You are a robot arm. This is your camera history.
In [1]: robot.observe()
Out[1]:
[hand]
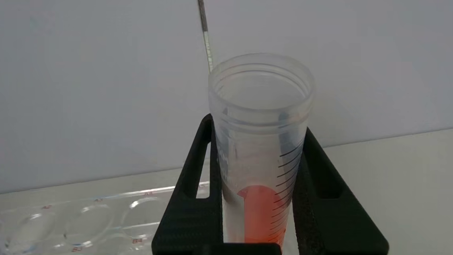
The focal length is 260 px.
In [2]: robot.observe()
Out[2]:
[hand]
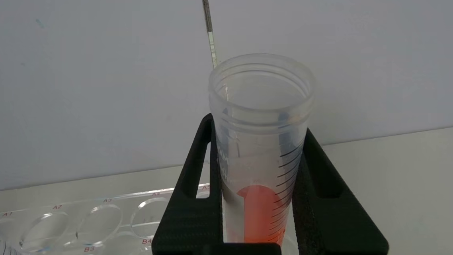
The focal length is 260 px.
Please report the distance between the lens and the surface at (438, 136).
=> 333 mm
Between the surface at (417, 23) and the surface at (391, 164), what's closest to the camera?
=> the surface at (417, 23)
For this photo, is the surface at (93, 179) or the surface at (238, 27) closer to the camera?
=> the surface at (238, 27)
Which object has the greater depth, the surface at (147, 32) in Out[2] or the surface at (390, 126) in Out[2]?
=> the surface at (390, 126) in Out[2]
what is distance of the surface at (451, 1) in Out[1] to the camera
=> 233 mm
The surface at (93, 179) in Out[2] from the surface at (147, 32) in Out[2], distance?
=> 212 mm
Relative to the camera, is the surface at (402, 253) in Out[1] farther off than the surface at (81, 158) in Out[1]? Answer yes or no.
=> no
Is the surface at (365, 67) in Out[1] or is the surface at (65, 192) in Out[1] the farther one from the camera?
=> the surface at (65, 192) in Out[1]
